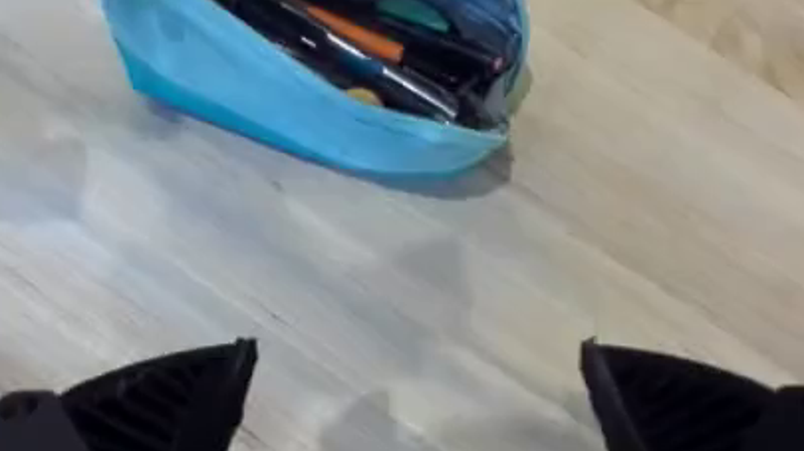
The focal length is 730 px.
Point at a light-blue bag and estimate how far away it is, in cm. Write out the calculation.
Location: (207, 66)
Edges: (124, 61), (523, 61)
Span in pixels = 523 - 124 = 399 px
Physical span ≈ 22.1 cm
Depth = focal length * physical span / span in pixels = 730 * 22.1 / 399 = 40.4 cm
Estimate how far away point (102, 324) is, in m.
0.421
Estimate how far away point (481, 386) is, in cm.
41.1
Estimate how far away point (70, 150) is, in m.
0.432
